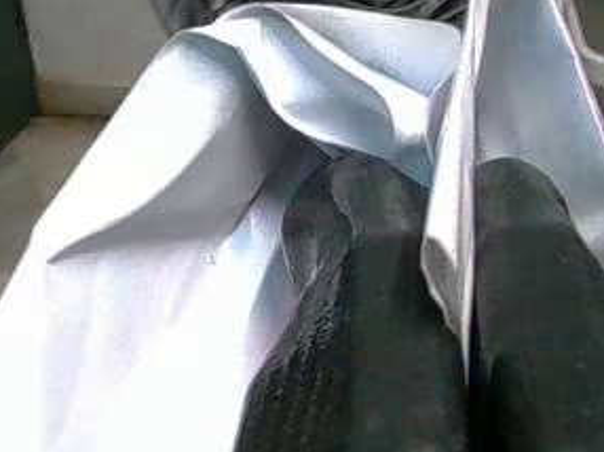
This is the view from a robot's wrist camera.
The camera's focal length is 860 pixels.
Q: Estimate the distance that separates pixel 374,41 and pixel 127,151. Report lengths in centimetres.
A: 3.5
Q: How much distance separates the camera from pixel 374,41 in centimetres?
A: 10.9
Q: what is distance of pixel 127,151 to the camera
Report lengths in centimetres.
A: 11.1
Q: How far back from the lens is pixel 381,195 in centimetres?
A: 8.3
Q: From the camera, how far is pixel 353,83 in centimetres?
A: 10.5
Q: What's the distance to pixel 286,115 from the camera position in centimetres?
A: 10.7
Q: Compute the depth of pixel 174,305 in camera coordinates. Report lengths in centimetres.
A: 11.3
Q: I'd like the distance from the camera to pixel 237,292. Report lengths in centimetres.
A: 11.6
